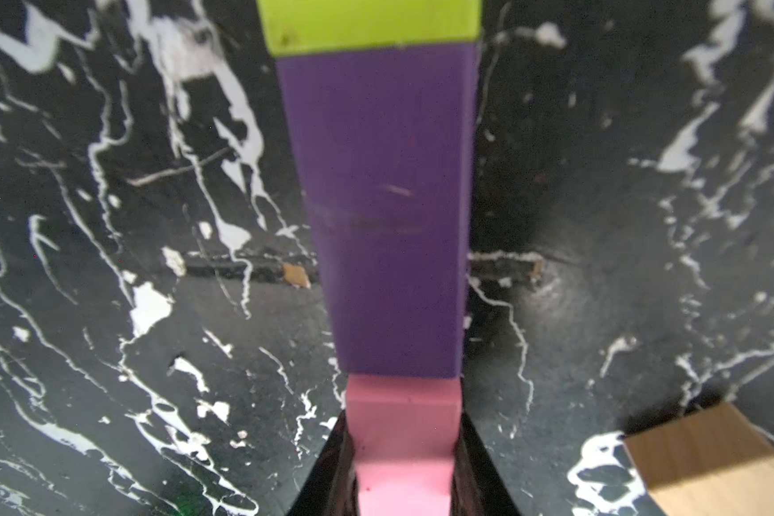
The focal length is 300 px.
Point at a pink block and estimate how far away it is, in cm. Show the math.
Pixel: (402, 413)
Edge pixels: (353, 445), (454, 445)
Span in the image = 454 − 353 = 101 px
True span ≈ 2.6 cm
Depth = focal length × true span ÷ span in the image = 300 × 2.6 ÷ 101 = 7.7 cm
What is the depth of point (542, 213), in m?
0.062
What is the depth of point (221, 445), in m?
0.114
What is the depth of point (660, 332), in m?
0.072
